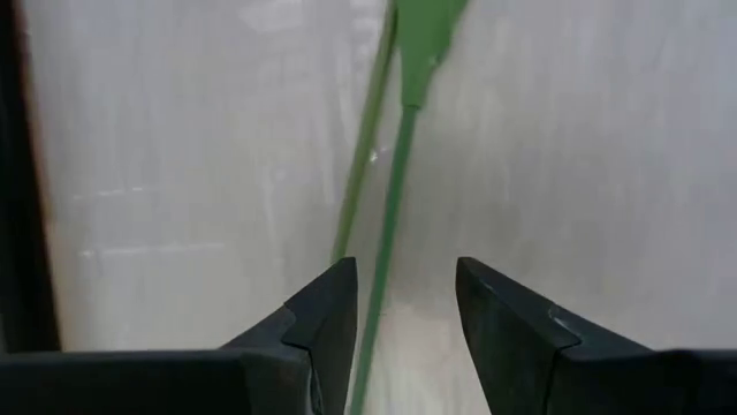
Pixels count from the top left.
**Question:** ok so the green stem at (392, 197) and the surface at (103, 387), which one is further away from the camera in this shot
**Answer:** The green stem at (392, 197).

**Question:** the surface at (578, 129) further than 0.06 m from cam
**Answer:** Yes.

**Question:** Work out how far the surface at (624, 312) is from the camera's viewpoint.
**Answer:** 0.114 m.

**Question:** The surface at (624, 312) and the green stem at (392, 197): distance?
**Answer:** 0.080 m.

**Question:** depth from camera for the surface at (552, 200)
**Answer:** 0.113 m.

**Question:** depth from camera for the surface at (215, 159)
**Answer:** 0.128 m.

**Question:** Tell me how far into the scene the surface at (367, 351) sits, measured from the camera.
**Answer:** 0.126 m.

